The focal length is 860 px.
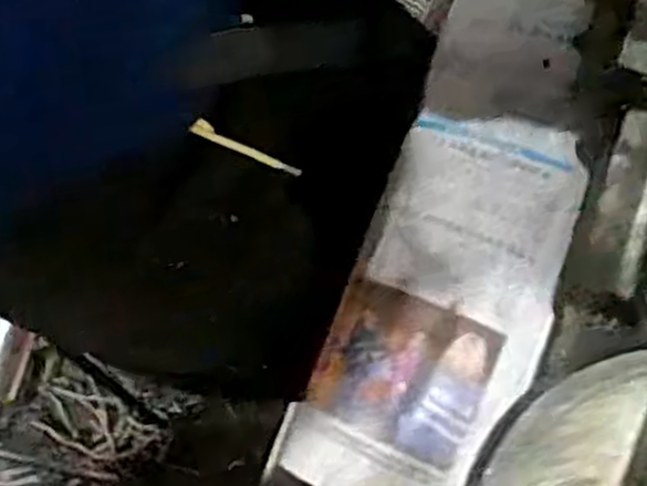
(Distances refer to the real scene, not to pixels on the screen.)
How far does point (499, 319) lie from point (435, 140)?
0.376 ft

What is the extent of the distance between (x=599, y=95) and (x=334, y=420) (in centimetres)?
23.0

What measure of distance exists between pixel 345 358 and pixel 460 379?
2.60 inches

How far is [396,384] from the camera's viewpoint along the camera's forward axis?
50.5 cm

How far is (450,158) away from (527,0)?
0.120 m

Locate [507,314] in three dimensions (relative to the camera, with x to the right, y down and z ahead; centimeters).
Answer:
(10.2, 3.9, 50.5)

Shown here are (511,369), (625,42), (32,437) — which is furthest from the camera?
(32,437)

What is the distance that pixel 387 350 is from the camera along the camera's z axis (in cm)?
51.2

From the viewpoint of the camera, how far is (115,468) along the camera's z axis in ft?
3.889

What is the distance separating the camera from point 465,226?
52.2 cm

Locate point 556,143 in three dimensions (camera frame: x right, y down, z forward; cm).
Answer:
(13.7, -6.0, 52.0)

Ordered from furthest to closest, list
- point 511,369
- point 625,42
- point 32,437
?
point 32,437 → point 511,369 → point 625,42

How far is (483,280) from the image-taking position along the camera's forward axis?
512mm

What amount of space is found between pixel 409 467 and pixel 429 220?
0.140 metres

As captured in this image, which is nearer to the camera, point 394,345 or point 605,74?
point 605,74

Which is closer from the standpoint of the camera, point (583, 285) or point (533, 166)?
point (583, 285)

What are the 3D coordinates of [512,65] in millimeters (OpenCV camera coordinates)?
(123, -117, 566)

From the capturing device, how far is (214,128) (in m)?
0.524

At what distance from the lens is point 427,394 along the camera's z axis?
1.638 feet

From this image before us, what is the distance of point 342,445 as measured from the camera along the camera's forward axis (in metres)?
0.498

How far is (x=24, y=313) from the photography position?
57.5 cm

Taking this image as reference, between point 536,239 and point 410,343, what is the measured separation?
0.310ft
